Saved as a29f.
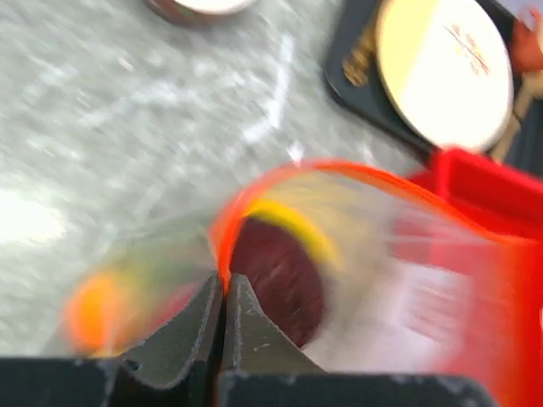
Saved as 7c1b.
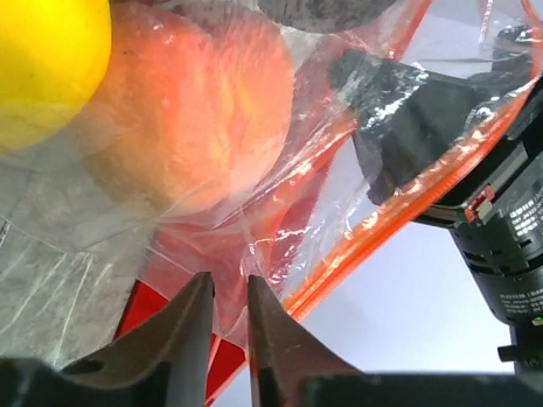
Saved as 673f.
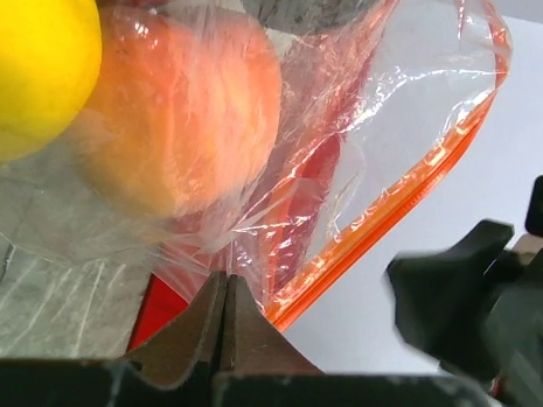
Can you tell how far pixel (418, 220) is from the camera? Approx. 31.5 inches.
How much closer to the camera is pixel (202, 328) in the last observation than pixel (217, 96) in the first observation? 13.1 inches.
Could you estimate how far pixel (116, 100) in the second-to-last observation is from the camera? Approx. 4.3 inches.
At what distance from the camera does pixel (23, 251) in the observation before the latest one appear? Approx. 8.2 inches.
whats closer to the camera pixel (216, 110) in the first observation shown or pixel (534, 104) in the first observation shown Pixel (216, 110) in the first observation shown.
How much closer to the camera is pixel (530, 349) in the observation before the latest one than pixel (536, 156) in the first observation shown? 12.8 inches.
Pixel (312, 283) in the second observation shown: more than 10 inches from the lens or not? Nope.
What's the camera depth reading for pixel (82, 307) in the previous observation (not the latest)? Approx. 10.9 inches.
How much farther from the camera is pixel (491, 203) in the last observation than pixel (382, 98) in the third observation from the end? 10.6 inches.
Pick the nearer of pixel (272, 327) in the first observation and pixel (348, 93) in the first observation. Pixel (272, 327) in the first observation.
